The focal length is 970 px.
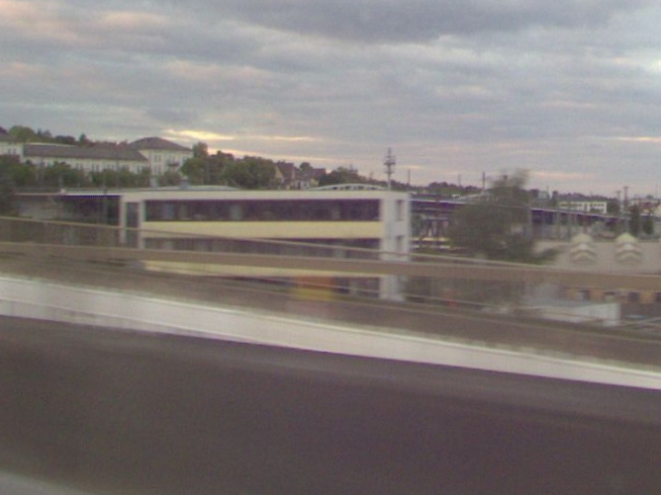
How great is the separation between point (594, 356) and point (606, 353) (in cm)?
20

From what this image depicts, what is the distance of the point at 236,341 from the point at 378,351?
2332 mm

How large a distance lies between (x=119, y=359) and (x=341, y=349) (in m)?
4.51

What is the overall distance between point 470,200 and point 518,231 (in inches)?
177

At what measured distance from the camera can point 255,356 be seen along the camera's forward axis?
13.3 meters

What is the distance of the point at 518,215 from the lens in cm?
6474

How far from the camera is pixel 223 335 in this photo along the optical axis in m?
13.6

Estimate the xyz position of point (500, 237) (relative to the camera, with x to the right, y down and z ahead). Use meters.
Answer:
(11.40, -0.62, 63.37)

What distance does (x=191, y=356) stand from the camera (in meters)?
14.0

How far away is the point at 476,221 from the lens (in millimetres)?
63956

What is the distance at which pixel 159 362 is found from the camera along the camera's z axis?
1441 centimetres

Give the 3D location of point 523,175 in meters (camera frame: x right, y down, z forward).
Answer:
(13.50, -4.72, 65.57)

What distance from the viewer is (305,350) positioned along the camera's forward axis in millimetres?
12624

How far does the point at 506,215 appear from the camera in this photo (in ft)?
207

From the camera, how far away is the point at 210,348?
13.8 meters

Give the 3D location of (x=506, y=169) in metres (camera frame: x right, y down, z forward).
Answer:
(12.29, -5.17, 65.96)

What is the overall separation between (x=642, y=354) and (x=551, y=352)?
148 cm
